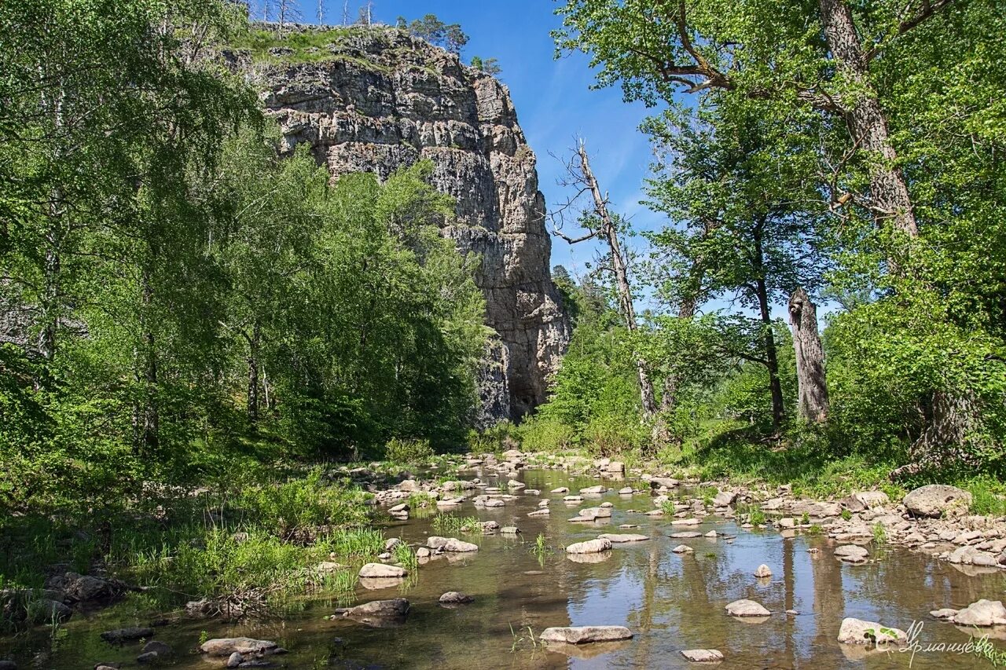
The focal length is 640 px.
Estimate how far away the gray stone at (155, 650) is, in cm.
635.2
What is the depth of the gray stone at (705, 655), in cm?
571.1
